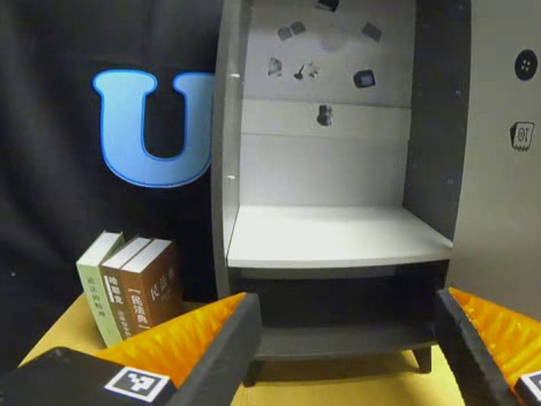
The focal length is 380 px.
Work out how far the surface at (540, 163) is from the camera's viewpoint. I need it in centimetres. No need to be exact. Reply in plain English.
Roughly 32 cm.
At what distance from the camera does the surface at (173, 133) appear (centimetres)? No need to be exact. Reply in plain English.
The camera is 86 cm from the surface at (173, 133).
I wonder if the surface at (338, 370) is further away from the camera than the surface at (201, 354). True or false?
True.
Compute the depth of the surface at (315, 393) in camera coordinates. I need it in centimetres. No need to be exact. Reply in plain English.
It's roughly 59 cm from the lens.
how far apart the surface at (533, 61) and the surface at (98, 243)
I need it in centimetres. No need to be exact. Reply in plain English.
About 76 cm.
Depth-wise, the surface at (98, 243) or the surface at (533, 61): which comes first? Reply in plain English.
Should be the surface at (533, 61).
